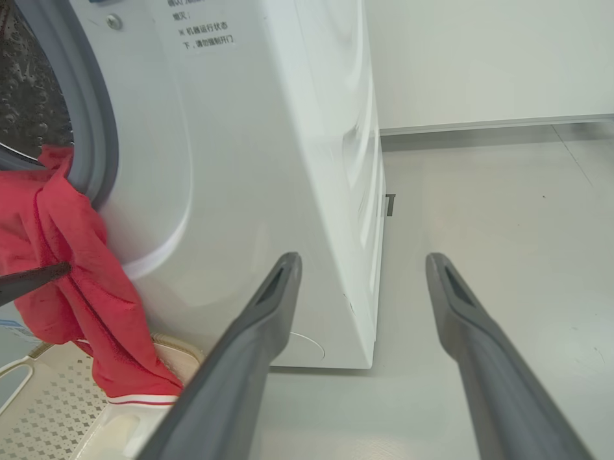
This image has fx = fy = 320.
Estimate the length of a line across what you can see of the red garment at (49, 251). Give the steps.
Real size ≈ 22.8 cm
Opposite edges: (12, 171), (118, 398)
Apparent size = √((118 - 12)² + (398 - 171)²) = 251 px
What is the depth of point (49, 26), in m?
0.158
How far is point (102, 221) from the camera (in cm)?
25.6
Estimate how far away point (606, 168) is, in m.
0.624
